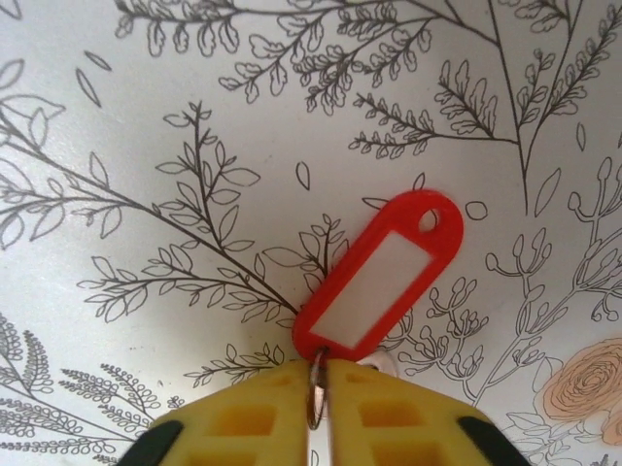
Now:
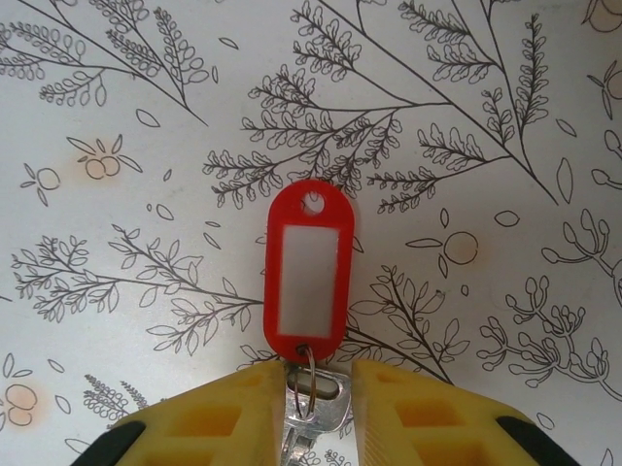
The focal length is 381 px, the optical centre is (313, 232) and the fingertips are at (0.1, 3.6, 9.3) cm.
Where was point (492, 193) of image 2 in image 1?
[478, 177]
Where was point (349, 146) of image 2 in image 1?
[354, 37]
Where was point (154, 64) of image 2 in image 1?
out of view
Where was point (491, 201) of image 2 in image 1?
[473, 185]
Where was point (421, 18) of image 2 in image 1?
out of view
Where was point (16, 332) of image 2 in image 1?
out of view
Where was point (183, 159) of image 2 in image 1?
out of view
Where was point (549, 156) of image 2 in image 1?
[549, 161]
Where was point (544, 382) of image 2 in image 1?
[421, 372]
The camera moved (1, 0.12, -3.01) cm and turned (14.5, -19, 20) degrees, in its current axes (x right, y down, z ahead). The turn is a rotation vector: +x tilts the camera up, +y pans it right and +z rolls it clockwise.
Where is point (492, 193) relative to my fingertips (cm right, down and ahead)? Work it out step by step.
In image 1: (478, 177)
Lens distortion: small
Corrected for the turn = (478, 177) rotated by (-14.5, 19, -20) degrees = (631, 183)
Parallax in x = 631 − 492 = 139 px
Pixels from centre = 631 − 313 = 318 px
Depth = (focal length × move right − pixels from centre × move ahead) ÷ parallax = (381 × 1 − 318 × (-3.01)) ÷ 139 = (381 − (-957.18)) ÷ 139 = 1338.18 ÷ 139 = 9.6 cm
Right of the camera = (x − centre x) × depth ÷ focal length = (492 − 313) × 9.6 ÷ 381 = 4.5 cm
Down from the camera = (y − centre y) × depth ÷ focal length = (193 − 232) × 9.6 ÷ 381 = -1.0 cm
Offset = (right, down, depth) − fingertips = (4.5, -1.0, 9.6) − (0.1, 3.6, 9.3) = (4.4, -4.6, 0.3) cm
Would the fingertips close on that exact spot? no
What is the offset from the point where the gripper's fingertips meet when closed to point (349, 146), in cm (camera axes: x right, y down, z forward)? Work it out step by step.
In image 1: (354, 37)
Lens distortion: small
Corrected for the turn = (354, 37) rotated by (-14.5, 19, -20) degrees = (425, 114)
Parallax in x = 425 − 349 = 76 px
Pixels from centre = 425 − 313 = 112 px
Depth = (focal length × move right − pixels from centre × move ahead) ÷ parallax = (381 × 1 − 112 × (-3.01)) ÷ 76 = (381 − (-337.12)) ÷ 76 = 718.12 ÷ 76 = 9.4 cm
Right of the camera = (x − centre x) × depth ÷ focal length = (349 − 313) × 9.4 ÷ 381 = 0.9 cm
Down from the camera = (y − centre y) × depth ÷ focal length = (146 − 232) × 9.4 ÷ 381 = -2.1 cm
Offset = (right, down, depth) − fingertips = (0.9, -2.1, 9.4) − (0.1, 3.6, 9.3) = (0.8, -5.7, 0.1) cm
Would the fingertips close on that exact spot? no
